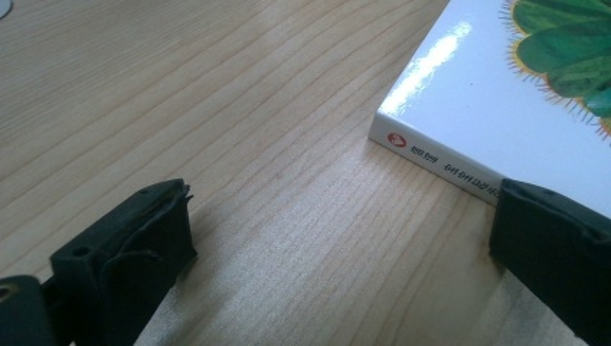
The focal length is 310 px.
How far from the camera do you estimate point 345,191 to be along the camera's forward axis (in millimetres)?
104

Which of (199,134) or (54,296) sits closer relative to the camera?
(54,296)

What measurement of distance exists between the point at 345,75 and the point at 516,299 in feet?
0.315

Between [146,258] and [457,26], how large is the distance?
127mm

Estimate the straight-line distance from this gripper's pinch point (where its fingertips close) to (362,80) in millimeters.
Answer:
48

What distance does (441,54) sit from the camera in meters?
0.110

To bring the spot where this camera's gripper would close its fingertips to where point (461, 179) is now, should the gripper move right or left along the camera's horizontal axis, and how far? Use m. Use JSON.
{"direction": "right", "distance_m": 0.041}

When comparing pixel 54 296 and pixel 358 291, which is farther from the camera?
pixel 358 291

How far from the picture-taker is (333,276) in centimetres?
9.3

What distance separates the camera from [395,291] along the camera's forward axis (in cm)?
9.0

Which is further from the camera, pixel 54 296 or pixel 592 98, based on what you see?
pixel 592 98

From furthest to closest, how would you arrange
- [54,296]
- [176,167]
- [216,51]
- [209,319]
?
[216,51] → [176,167] → [209,319] → [54,296]

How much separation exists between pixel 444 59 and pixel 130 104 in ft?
0.387

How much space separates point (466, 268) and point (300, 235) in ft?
0.167

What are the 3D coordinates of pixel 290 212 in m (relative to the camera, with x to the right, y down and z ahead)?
(-0.005, 0.013, 0.101)

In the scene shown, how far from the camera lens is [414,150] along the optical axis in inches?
4.12

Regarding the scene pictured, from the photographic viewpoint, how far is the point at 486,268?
0.093 m

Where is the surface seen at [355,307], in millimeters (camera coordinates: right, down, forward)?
(14, 39, 89)

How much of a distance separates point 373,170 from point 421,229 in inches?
0.97

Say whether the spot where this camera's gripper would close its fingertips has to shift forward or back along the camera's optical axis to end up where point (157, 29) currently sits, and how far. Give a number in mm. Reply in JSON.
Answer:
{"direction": "forward", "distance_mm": 27}

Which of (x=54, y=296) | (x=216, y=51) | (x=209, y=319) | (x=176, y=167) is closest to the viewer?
(x=54, y=296)

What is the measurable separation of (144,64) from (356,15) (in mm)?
96

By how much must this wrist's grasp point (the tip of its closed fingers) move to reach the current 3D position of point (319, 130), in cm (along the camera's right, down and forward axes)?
(-0.5, -2.2, 0.3)

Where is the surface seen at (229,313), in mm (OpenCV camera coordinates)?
(-21, 40, 88)

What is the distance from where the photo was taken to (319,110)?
11.9 centimetres

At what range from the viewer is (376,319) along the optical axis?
0.286 ft

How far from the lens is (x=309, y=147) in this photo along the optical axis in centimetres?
11.2
